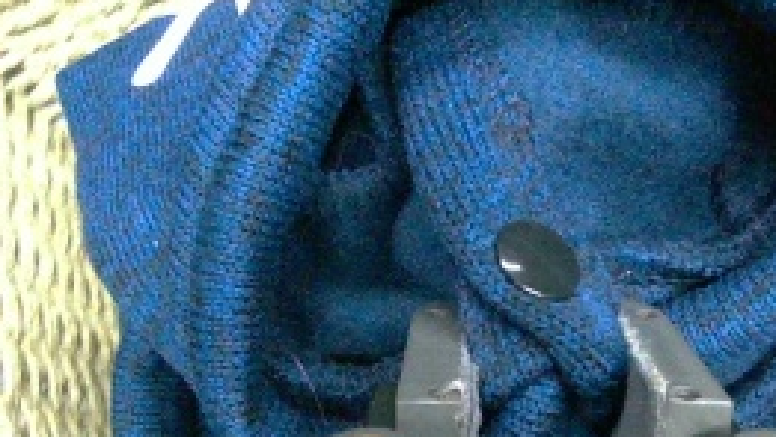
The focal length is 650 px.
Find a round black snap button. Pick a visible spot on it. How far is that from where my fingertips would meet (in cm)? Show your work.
Where the fingertips would meet: pixel (533, 352), depth ≈ 11.4 cm
Round black snap button: pixel (536, 260), depth ≈ 9.2 cm
Ahead = object depth - fingertip depth = 9.2 - 11.4 = -2.2 cm
Right of the fingertips ≈ -0.1 cm
Down from the fingertips ≈ -1.5 cm
Distance = sqrt(ahead^2 + right^2 + down^2) = sqrt((-2.2)^2 + (-0.1)^2 + (-1.5)^2) = 2.7 cm
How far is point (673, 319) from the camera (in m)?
0.104
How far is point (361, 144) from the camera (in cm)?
10.2
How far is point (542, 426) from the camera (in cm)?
9.2
